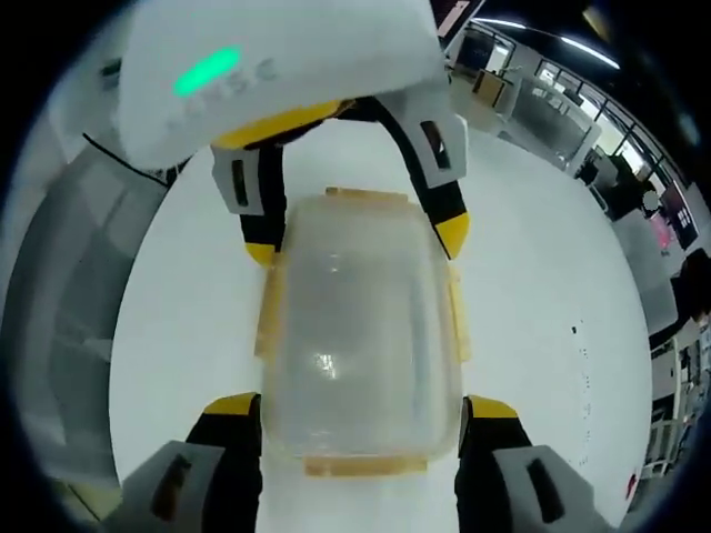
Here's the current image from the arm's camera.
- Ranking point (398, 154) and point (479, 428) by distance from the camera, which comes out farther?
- point (398, 154)
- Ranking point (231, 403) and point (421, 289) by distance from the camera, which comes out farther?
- point (421, 289)
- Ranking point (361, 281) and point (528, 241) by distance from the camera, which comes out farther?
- point (528, 241)
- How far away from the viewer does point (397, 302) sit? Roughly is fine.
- 0.18 meters
